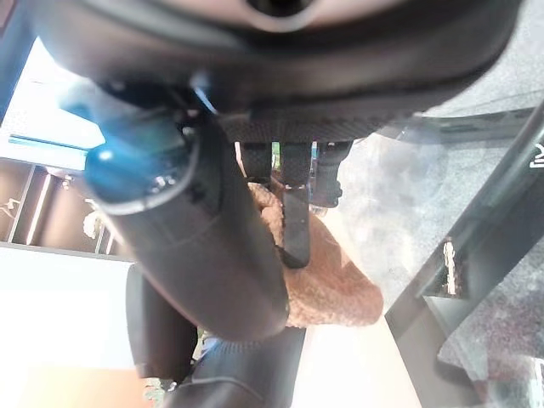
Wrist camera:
Along the viewing direction, how far away is point [224, 231]? Tell me briefly.
6 centimeters, roughly.
How far does point [334, 295] lie from the point of view of this shot? Tell me briefly.
Roughly 12 centimeters from the viewpoint.
Checking: how far is point [229, 136] from my camera right now? Answer in a sentence.
It's about 7 centimeters away.
